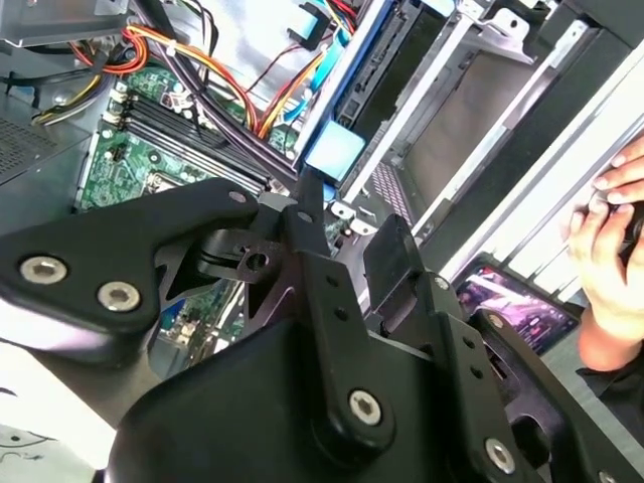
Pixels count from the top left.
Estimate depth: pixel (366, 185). 26.5 cm
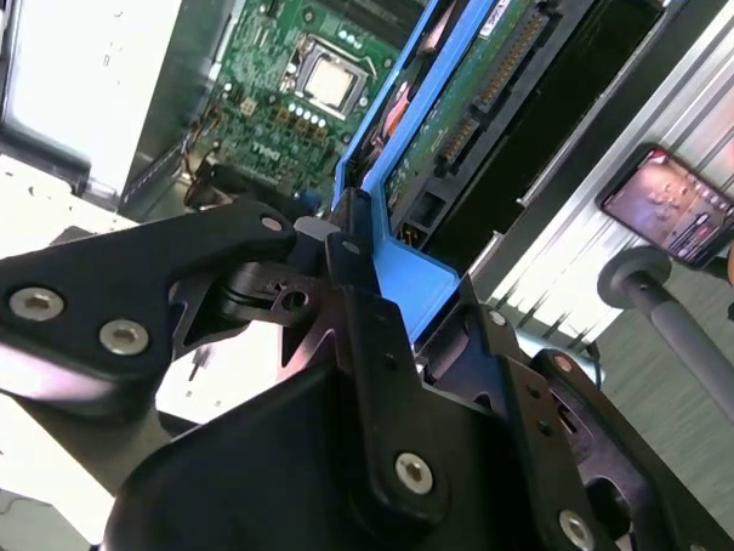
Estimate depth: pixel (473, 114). 12.3 cm
